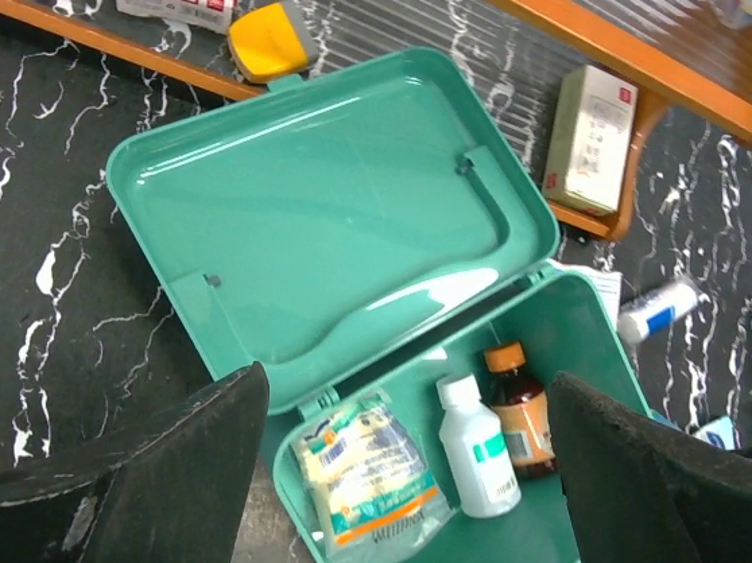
Question: From the wrist camera, does the medicine kit at pixel x=344, y=229 show up left or right of the gripper?
Answer: Left.

Question: What distance along the pointing axis separates the jaws from the white pill bottle at pixel x=655, y=310, in inches?
Answer: Approx. 8.7 inches.

Question: Based on this wrist cam shot, is the white pill bottle at pixel x=655, y=310 left of where the TCP is now?
Answer: Nope.

Question: depth of the medicine kit at pixel x=344, y=229
Report lengths in inches.
Answer: Approx. 12.1 inches.

